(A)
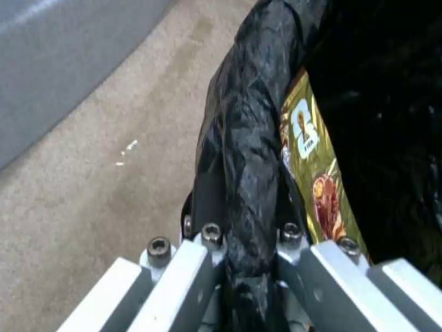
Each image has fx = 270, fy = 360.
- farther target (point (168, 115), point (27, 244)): Point (168, 115).
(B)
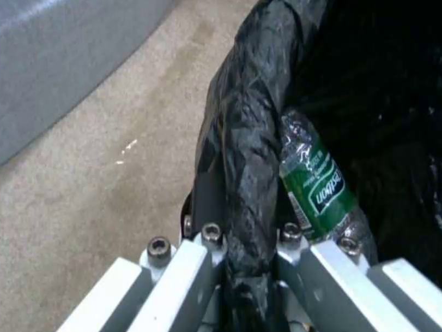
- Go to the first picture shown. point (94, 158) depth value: 47.4 centimeters.
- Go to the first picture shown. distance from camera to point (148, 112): 54.7 centimeters.
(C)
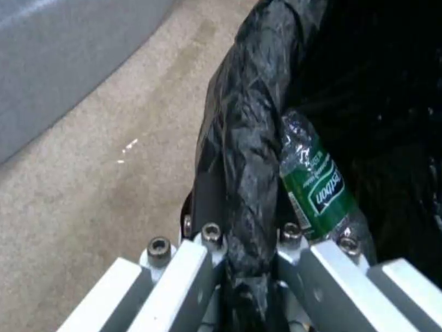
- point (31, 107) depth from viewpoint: 42.3 centimeters.
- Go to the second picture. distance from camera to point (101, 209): 43.7 centimeters.
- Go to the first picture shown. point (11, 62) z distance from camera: 36.2 centimeters.
